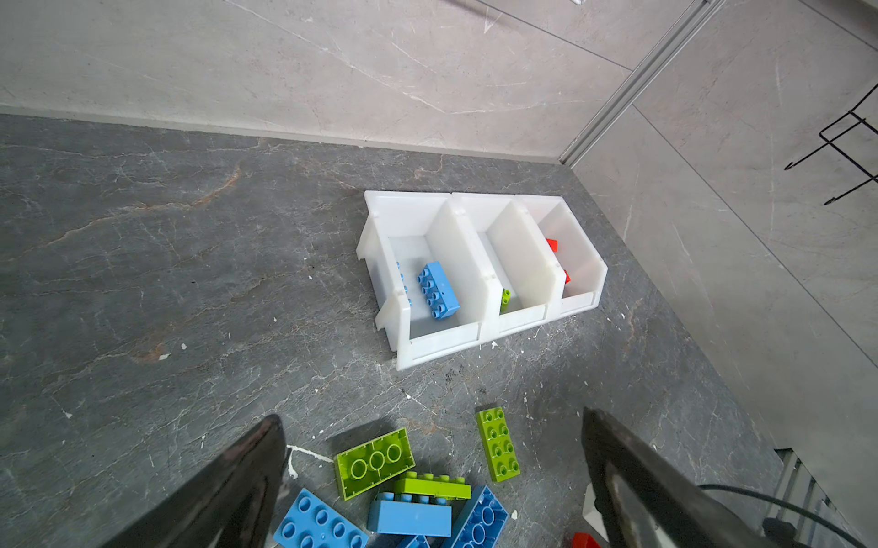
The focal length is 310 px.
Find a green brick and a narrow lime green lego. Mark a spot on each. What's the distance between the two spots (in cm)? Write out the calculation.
Green brick: pixel (440, 487), depth: about 26.8 cm
Narrow lime green lego: pixel (367, 465), depth: about 26.5 cm
Difference in the image plane: about 6.7 cm
Depth difference = 26.8 - 26.5 = 0.3 cm
Straight-line distance = sqrt(difference in the image plane^2 + depth difference^2) = sqrt(6.7^2 + 0.3^2) = 6.7 cm
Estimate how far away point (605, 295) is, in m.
0.588
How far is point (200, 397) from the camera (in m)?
0.257
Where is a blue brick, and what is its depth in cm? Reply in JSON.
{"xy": [483, 516], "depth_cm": 28.6}
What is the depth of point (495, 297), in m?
0.358
